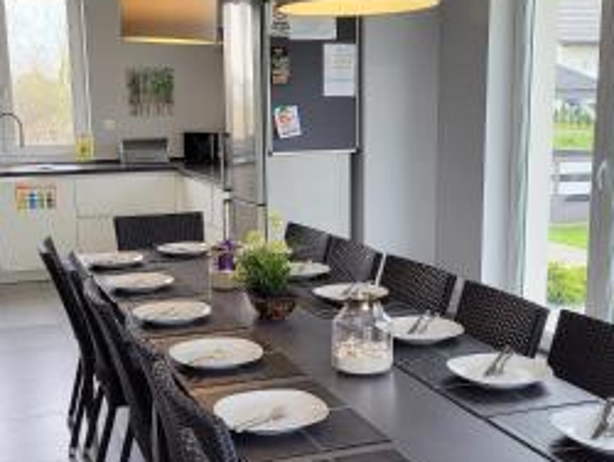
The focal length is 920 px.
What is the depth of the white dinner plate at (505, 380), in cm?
234.2
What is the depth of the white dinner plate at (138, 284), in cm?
351.9
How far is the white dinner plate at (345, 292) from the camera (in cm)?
327.5
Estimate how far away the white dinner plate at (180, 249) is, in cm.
416.8
